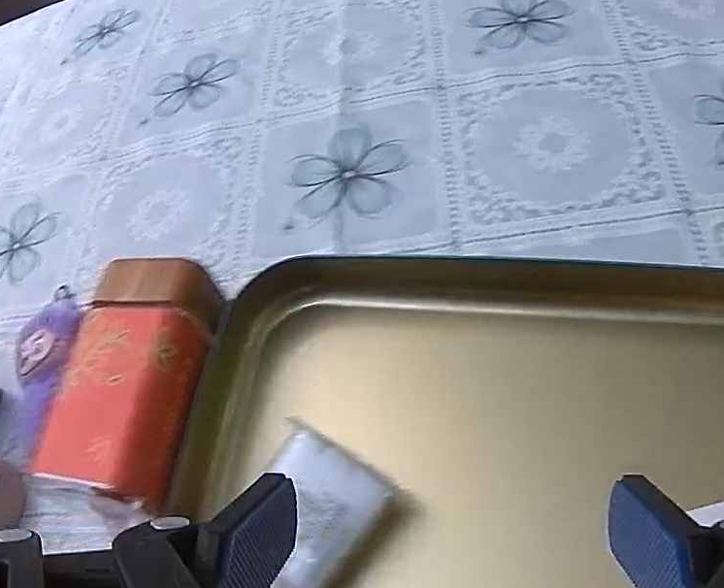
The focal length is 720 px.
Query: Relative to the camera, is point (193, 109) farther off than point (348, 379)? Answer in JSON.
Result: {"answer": true}
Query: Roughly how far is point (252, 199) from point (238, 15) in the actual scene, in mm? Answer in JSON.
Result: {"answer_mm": 233}
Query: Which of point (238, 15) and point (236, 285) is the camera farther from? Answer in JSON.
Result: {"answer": "point (238, 15)"}
